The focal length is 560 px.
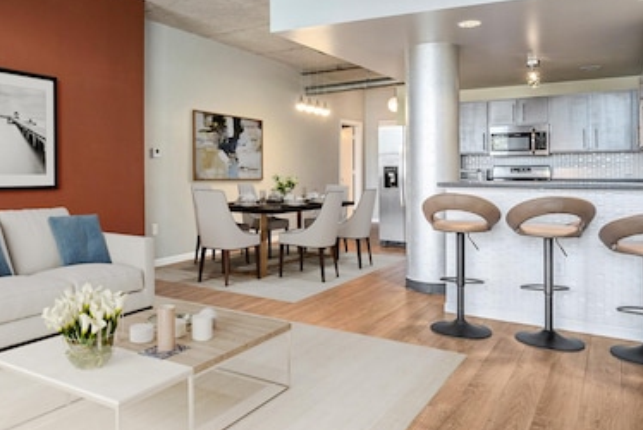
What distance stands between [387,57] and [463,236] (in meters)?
2.58

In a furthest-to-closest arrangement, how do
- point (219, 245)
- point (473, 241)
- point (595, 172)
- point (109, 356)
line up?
1. point (595, 172)
2. point (219, 245)
3. point (473, 241)
4. point (109, 356)

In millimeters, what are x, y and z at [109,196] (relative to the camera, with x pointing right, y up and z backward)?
(-2135, 184, -5383)

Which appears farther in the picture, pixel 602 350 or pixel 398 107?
pixel 398 107

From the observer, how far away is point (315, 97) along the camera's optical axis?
982 centimetres

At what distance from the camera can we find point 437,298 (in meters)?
5.36

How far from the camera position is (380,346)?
12.7 ft

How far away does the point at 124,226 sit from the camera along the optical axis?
5603 millimetres

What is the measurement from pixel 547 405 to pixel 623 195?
1930 mm

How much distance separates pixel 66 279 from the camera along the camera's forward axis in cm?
371

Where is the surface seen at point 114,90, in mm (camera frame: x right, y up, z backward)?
(-2117, 1273, -5386)

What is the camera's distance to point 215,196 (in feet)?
18.4

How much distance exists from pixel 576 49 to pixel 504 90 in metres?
2.66

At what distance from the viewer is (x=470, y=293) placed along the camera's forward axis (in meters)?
4.77

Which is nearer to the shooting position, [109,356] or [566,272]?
[109,356]

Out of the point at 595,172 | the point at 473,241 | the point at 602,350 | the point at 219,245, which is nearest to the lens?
the point at 602,350

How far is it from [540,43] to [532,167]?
112 inches

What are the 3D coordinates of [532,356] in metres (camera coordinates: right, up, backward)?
(1.31, -0.88, -3.80)

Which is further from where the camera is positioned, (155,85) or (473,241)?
(155,85)

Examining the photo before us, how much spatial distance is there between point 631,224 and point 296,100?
668 cm

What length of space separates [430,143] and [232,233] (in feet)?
7.11

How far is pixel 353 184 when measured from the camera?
1211 cm

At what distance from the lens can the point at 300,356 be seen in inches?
142
